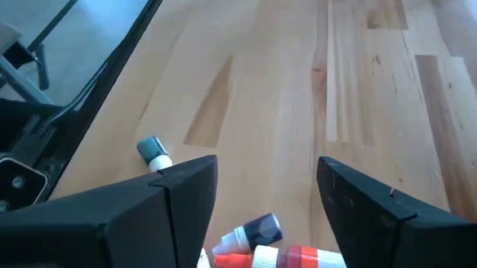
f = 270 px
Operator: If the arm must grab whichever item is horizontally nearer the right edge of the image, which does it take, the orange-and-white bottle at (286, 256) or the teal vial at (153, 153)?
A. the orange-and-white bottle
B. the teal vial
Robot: A. the orange-and-white bottle
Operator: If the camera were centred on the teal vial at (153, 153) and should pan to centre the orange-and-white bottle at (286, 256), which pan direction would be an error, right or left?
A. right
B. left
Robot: B. left
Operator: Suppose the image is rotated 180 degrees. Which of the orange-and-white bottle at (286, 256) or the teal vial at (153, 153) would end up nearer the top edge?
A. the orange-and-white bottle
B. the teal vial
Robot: A. the orange-and-white bottle
